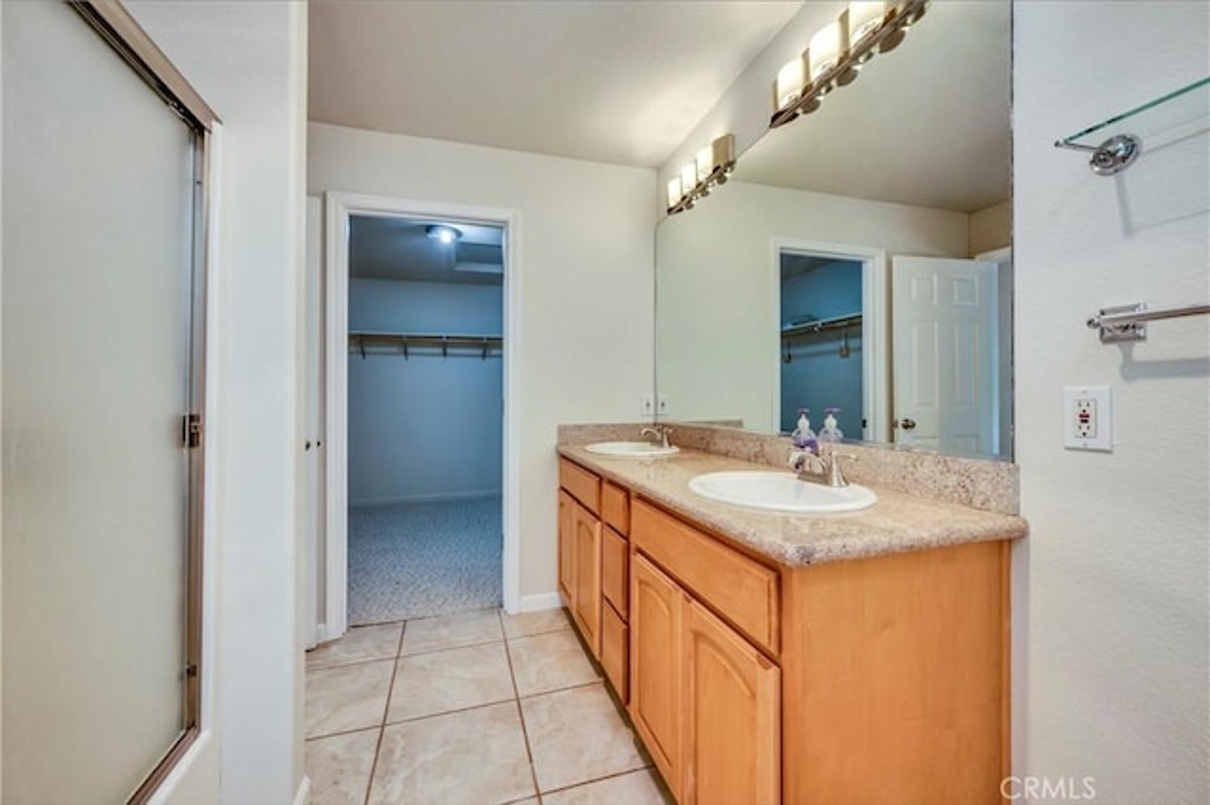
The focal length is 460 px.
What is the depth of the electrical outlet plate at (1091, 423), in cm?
83.6
